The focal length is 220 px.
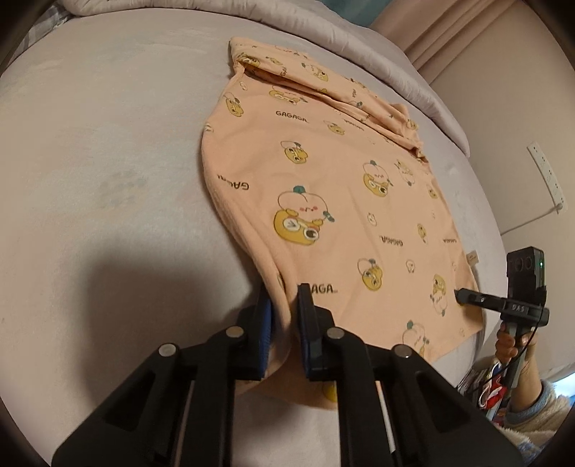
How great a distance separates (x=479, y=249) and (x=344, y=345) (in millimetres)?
486

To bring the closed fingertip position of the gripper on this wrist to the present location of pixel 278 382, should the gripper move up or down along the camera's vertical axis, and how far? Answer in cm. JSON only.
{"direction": "down", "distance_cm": 4.3}

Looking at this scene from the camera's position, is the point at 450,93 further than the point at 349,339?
Yes

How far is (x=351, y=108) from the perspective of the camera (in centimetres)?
25.9

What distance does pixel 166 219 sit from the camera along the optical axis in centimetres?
10.6

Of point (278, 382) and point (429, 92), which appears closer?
point (278, 382)

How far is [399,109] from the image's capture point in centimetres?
34.2

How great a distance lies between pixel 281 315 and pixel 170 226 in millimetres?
73

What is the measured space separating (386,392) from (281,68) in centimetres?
29.7

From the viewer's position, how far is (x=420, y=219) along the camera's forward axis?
0.23 metres

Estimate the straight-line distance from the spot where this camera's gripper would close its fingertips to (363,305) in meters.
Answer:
0.06

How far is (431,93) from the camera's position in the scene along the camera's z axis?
538 mm

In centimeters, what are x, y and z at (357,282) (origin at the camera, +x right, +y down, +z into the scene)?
(4.8, 3.3, 14.8)

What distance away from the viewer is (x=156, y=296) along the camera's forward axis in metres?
0.09

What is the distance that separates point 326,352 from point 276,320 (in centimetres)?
3.9

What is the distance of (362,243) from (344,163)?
8.1 centimetres

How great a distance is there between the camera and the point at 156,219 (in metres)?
0.10

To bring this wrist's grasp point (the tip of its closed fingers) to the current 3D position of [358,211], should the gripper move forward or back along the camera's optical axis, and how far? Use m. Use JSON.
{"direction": "forward", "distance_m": 0.049}

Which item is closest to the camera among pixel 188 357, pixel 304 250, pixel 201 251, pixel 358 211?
pixel 188 357

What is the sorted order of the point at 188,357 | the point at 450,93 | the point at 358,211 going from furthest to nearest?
the point at 450,93 > the point at 358,211 > the point at 188,357

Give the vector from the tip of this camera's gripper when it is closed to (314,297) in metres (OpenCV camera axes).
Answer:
(0.016, 0.003, -0.002)

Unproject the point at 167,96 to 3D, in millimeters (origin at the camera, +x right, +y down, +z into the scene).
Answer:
(-99, -113, 136)

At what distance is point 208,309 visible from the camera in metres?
0.10

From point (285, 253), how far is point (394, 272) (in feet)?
0.34

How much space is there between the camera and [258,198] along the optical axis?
5.58 inches

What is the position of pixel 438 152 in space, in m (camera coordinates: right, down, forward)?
(0.378, -0.208, 0.442)
